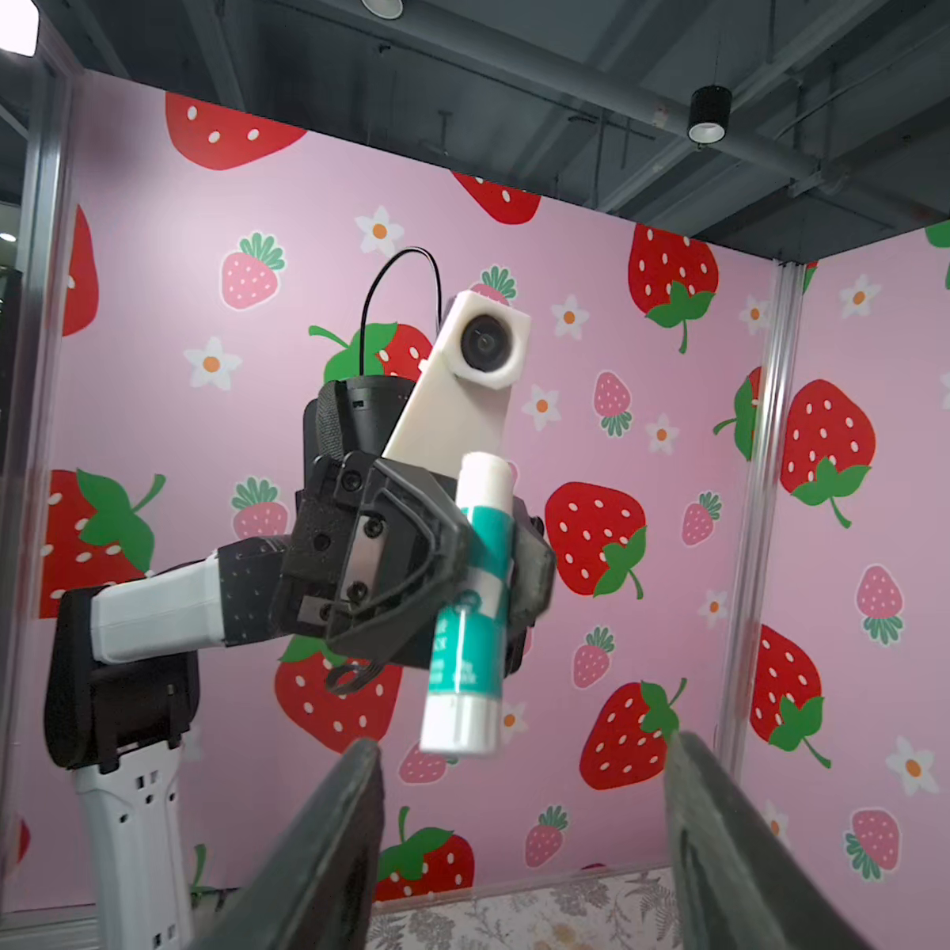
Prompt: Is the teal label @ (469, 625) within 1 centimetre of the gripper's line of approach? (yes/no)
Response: no

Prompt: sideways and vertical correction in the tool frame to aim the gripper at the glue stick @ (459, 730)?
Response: 1.6 centimetres to the left; 2.7 centimetres down

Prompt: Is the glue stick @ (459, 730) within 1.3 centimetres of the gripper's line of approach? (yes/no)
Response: no

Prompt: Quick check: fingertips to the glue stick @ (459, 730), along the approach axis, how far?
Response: 2.9 centimetres

